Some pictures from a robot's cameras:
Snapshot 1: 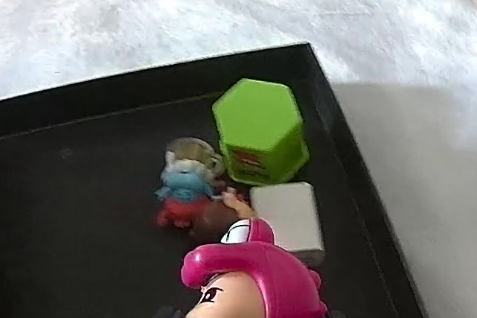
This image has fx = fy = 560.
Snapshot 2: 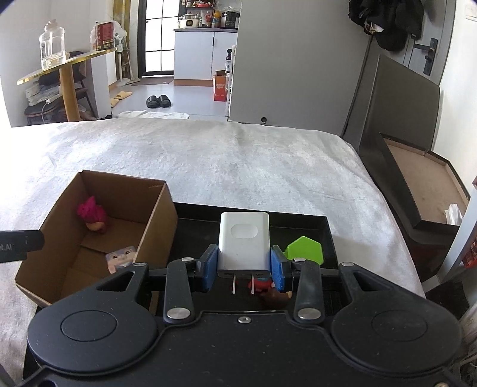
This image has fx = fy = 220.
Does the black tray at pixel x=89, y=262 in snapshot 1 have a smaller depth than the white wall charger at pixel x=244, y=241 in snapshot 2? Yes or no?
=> No.
